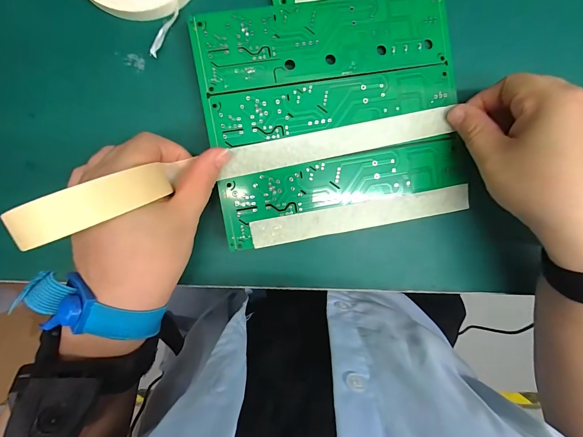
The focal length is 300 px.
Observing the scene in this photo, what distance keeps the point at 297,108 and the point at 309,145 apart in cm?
3.0

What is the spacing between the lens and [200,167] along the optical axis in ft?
0.64

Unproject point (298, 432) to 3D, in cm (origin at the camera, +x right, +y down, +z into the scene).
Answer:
(0.3, 10.0, 14.4)

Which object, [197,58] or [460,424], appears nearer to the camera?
[460,424]

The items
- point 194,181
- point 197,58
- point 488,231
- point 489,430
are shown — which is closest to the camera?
point 489,430

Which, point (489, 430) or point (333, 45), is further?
point (333, 45)

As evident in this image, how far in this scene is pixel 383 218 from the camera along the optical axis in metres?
0.24

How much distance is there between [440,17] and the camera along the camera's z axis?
0.23 m

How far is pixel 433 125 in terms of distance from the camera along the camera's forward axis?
229 millimetres

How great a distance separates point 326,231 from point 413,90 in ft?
0.42

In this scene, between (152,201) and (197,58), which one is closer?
(152,201)

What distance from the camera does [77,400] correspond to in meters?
0.15

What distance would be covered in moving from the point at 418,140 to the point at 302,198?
0.10 m

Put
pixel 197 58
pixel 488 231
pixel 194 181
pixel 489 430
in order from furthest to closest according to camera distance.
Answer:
pixel 488 231
pixel 197 58
pixel 194 181
pixel 489 430

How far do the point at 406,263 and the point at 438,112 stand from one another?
0.398 ft

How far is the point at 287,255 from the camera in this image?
0.25m

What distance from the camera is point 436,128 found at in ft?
0.75

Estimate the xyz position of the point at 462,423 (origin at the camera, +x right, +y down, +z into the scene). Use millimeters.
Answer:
(82, 99, 148)

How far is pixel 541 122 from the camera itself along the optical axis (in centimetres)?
17.0

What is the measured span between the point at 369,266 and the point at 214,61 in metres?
0.20

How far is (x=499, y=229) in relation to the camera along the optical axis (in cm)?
24.4

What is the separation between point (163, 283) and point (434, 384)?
16.9cm

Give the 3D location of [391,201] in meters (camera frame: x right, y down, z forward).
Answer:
(0.078, -0.014, 0.236)
